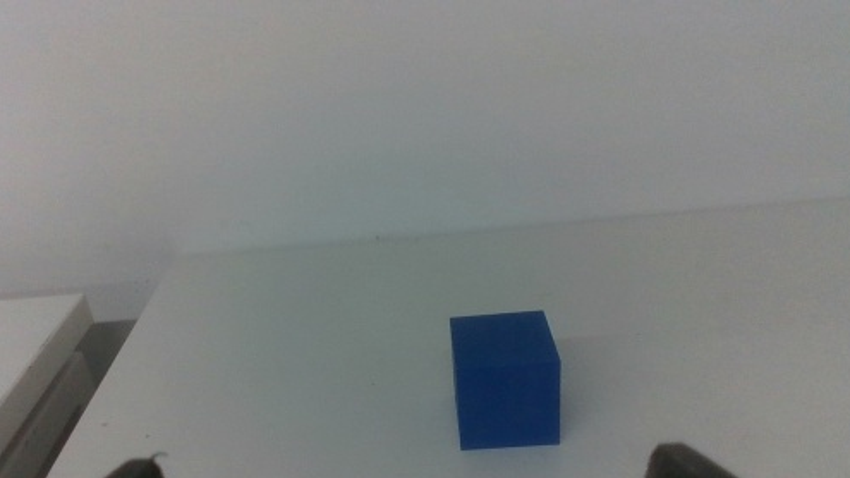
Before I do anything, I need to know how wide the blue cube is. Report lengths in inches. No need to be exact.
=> roughly 2 inches
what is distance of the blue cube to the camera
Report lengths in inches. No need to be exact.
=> roughly 15 inches
